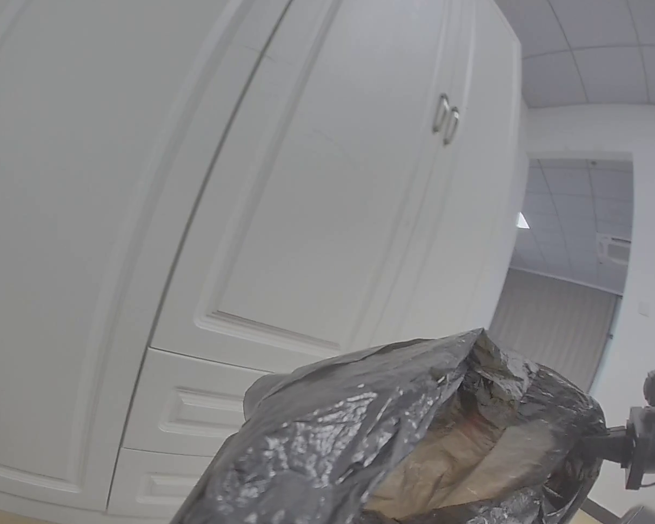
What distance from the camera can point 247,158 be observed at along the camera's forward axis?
14.05 inches

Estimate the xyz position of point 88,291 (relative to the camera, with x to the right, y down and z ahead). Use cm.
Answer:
(-28.4, 2.9, 25.5)

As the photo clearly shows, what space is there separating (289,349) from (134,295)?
255 millimetres

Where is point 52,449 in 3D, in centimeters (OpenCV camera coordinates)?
(-39.1, 27.7, 22.2)

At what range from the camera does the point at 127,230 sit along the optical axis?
277 millimetres

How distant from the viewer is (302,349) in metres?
0.46

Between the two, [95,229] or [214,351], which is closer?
[95,229]

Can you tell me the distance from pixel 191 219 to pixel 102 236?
0.11 metres

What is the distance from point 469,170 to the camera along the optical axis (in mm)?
679

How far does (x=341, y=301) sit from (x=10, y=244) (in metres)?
0.50

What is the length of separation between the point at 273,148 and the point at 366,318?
34.0 cm

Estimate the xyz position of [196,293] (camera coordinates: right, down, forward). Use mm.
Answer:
(-171, 40, 340)

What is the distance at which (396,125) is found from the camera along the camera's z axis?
51.2 cm

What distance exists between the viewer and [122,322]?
0.932 feet

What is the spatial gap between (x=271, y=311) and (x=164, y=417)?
0.23 m

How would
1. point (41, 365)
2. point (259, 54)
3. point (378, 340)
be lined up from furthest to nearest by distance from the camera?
point (378, 340), point (259, 54), point (41, 365)

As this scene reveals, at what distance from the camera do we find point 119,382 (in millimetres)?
285

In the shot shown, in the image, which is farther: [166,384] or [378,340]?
[378,340]

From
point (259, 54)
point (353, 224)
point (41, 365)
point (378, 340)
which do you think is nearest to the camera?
point (41, 365)

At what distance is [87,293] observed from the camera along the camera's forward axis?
0.25 metres

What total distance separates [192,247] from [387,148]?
0.38 m

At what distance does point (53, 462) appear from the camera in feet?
0.73
